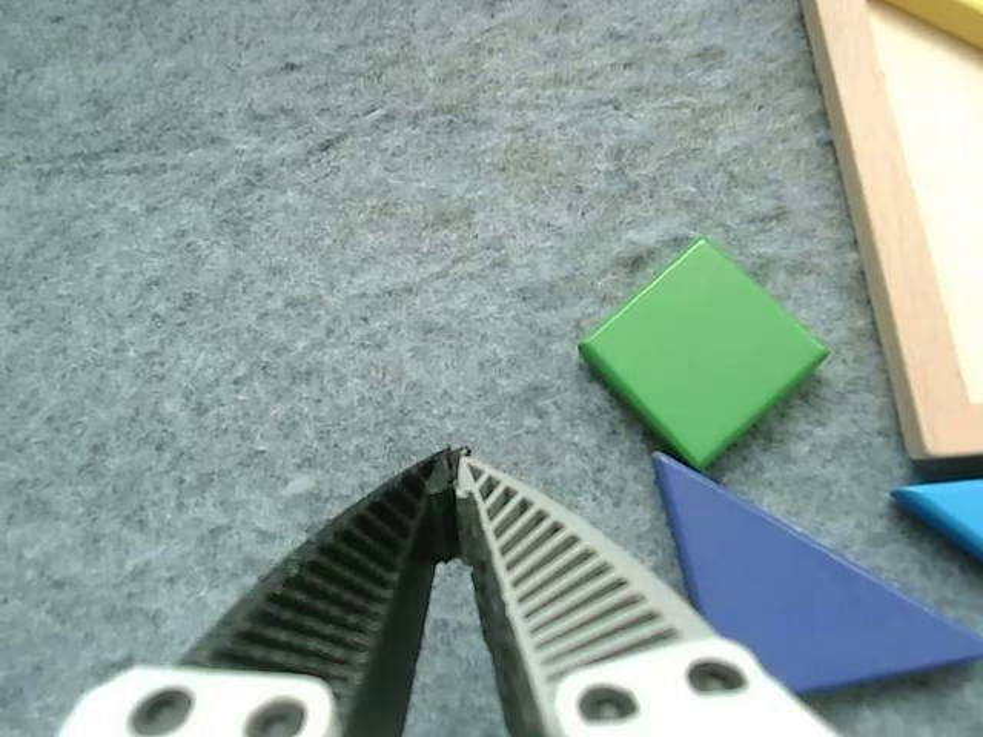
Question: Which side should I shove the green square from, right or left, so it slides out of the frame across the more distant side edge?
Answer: right

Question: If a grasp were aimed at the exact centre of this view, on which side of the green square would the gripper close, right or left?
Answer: left

